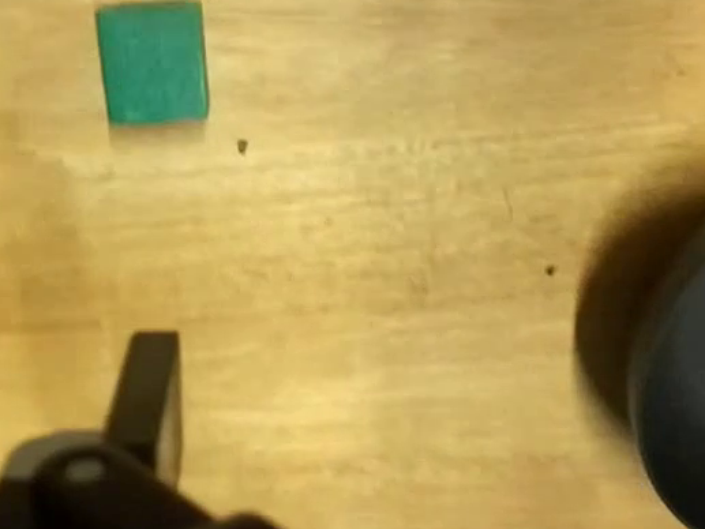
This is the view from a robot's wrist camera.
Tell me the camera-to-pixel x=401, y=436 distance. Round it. approx. 38 cm
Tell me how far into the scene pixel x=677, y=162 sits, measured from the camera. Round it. approx. 36 cm
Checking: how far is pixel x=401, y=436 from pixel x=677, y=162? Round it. approx. 14 cm
